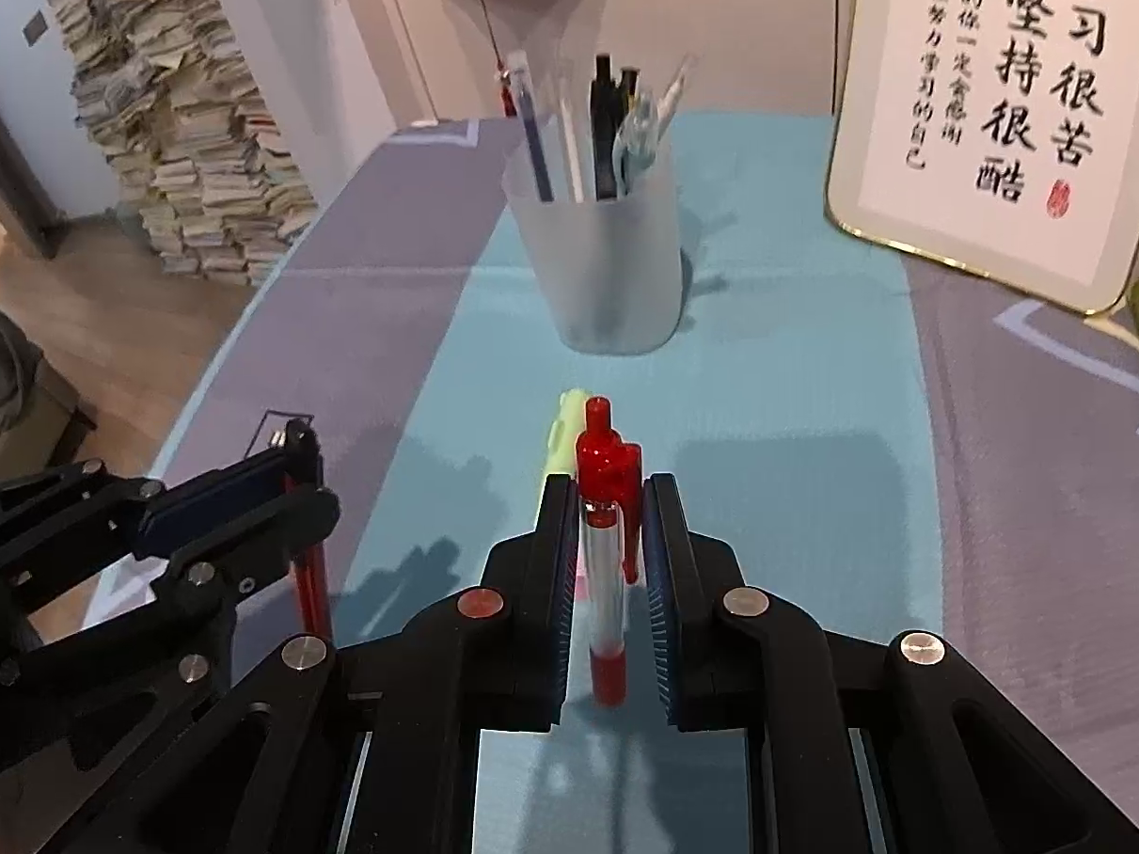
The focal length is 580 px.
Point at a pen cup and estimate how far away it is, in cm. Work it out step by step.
Pixel: (604, 261)
Opposite edges: (528, 253), (678, 242)
Span in the image = √((678 − 528)² + (253 − 242)²) = 150 px
Actual span ≈ 6.6 cm
Depth = focal length × actual span ÷ span in the image = 580 × 6.6 ÷ 150 = 25.5 cm
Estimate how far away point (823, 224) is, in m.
0.326
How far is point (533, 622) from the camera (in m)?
0.076
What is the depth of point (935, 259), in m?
0.290
